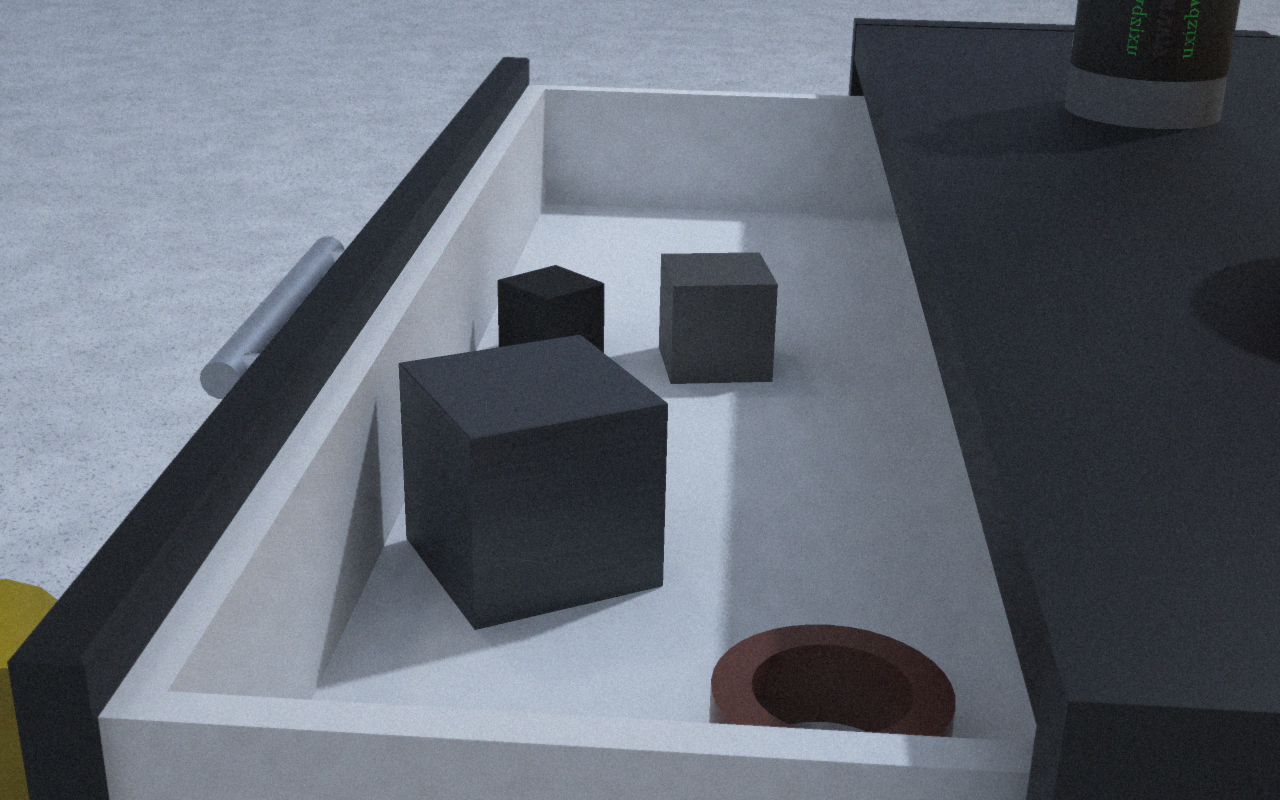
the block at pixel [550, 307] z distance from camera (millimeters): 503
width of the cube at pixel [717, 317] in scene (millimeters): 38
